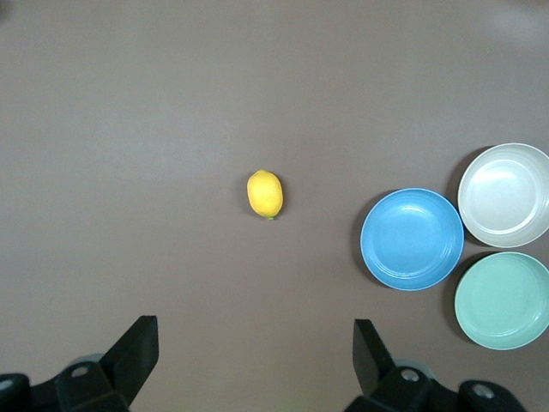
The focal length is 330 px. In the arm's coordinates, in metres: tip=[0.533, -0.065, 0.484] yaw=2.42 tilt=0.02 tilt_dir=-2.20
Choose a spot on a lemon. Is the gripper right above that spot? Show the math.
Lemon: pixel (265, 193)
Where the gripper would land: (272, 224)
Gap right in the picture ≈ -0.011 m
Gap up in the picture ≈ 0.062 m
Picture right, in the arm's axes = (cos(yaw), sin(yaw)) = (cos(2.42), sin(2.42)) = (-0.751, 0.661)
Picture up, in the arm's axes = (-sin(yaw), cos(yaw)) = (-0.661, -0.751)
Move = gap right * picture right + gap up * picture up = -0.011 * (-0.751, 0.661) + 0.062 * (-0.661, -0.751) = (-0.033, -0.054) m
Goal = tip + move = (0.533, -0.065) + (-0.033, -0.054) = (0.500, -0.119) m
Length of the move = sqrt((-0.033)^2 + (-0.054)^2) = 0.063 m
Lined up (within 0.02 m)? 0.063 >= 0.02, so no
